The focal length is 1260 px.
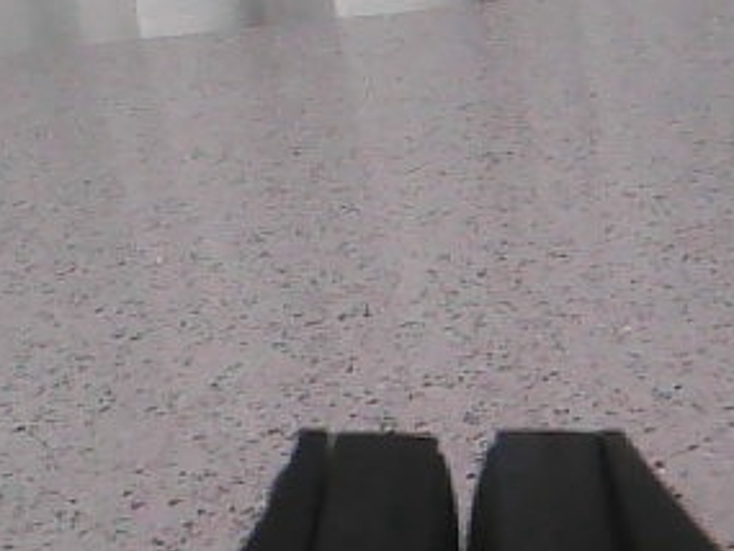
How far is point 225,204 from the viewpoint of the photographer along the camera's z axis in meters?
0.455

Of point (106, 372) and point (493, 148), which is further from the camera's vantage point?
point (493, 148)

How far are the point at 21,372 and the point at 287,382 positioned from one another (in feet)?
0.261

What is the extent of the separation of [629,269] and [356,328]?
0.262ft

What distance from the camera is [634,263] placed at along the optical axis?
0.360 metres

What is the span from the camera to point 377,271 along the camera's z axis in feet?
1.253

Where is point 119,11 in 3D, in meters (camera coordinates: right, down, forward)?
(-0.145, -0.156, 0.755)

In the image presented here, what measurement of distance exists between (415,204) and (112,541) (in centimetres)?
18.5

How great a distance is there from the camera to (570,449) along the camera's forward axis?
0.359 ft

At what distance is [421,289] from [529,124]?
143 mm

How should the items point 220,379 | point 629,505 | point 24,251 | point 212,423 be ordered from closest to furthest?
point 629,505, point 212,423, point 220,379, point 24,251

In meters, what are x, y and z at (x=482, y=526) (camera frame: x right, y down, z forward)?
(0.009, 0.020, 0.102)

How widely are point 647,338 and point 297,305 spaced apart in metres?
0.104

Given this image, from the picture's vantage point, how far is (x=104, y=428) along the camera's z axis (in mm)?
320

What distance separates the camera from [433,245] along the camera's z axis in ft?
1.290

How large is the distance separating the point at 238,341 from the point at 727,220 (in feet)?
0.496

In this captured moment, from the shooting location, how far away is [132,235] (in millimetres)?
439

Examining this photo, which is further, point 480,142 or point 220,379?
point 480,142

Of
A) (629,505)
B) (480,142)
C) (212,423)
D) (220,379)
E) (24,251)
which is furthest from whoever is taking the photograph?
(480,142)

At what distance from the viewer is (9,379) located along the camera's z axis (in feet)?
1.160

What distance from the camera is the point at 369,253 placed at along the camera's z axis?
0.395 m

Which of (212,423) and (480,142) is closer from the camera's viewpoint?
(212,423)

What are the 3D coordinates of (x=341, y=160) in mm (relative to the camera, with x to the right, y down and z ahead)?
(-10, -44, 480)
